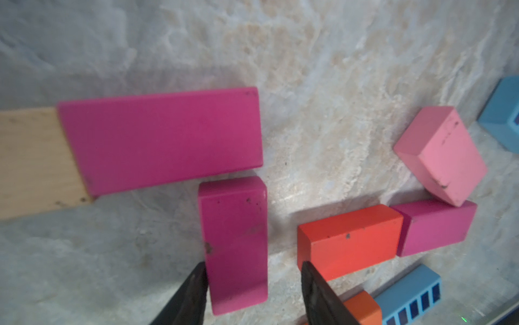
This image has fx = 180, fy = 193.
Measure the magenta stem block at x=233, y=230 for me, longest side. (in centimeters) 6 cm
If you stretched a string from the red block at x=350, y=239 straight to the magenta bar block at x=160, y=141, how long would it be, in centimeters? 10 cm
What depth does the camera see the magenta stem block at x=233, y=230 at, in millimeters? 79 mm
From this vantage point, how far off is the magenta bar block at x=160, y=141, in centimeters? 6 cm
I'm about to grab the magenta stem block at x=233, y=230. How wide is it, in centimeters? 3 cm
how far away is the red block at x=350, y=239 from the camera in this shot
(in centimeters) 10 cm
